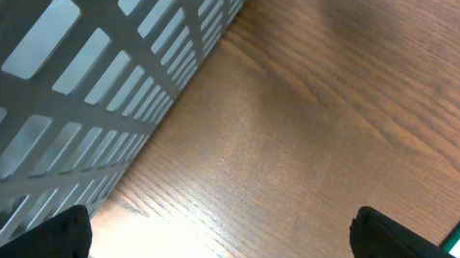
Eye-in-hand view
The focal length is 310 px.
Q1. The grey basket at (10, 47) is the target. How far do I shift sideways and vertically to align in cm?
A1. Left 6.0 centimetres and up 5.0 centimetres.

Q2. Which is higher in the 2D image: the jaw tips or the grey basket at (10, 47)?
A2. The grey basket at (10, 47).

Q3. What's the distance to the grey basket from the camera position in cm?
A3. 9.0 centimetres.

